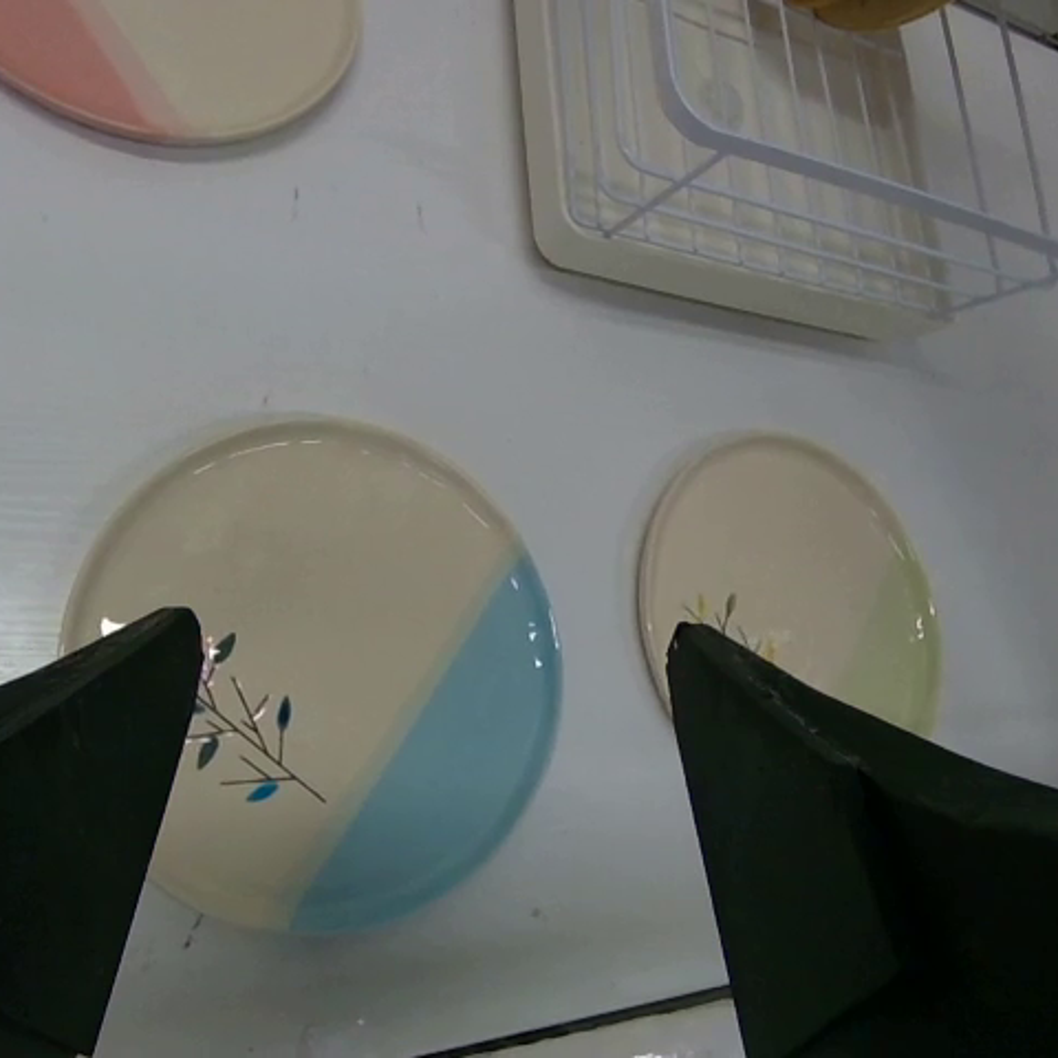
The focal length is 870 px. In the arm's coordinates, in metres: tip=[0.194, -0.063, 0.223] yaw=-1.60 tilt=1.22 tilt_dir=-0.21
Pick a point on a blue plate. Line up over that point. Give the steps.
Blue plate: at (322, 673)
Where the gripper would land: (216, 725)
Gap right in the image ≈ 0.040 m
Gap up in the image ≈ 0.022 m
Image right, in the arm's axes = (cos(yaw), sin(yaw)) = (cos(-1.60), sin(-1.60)) = (-0.029, -1.000)
Image up, in the arm's axes = (-sin(yaw), cos(yaw)) = (1.000, -0.029)
Move = gap right · image right + gap up · image up = 0.040 · (-0.029, -1.000) + 0.022 · (1.000, -0.029) = (0.021, -0.041) m
Goal = tip + move = (0.194, -0.063) + (0.021, -0.041) = (0.215, -0.104) m
Distance to move = √(0.021² + (-0.041)²) = 0.046 m
Lined up before moving (within 0.02 m)? 0.046 ≥ 0.02, so no
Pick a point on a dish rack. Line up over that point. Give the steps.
Dish rack: at (565, 179)
Where the gripper would land: (216, 725)
Gap right in the image ≈ 0.134 m
Gap up in the image ≈ 0.262 m
Image right, in the arm's axes = (cos(yaw), sin(yaw)) = (cos(-1.60), sin(-1.60)) = (-0.029, -1.000)
Image up, in the arm's axes = (-sin(yaw), cos(yaw)) = (1.000, -0.029)
Move = gap right · image right + gap up · image up = 0.134 · (-0.029, -1.000) + 0.262 · (1.000, -0.029) = (0.258, -0.142) m
Goal = tip + move = (0.194, -0.063) + (0.258, -0.142) = (0.452, -0.205) m
Distance to move = √(0.258² + (-0.142)²) = 0.294 m
Lined up before moving (within 0.02 m)? 0.294 ≥ 0.02, so no
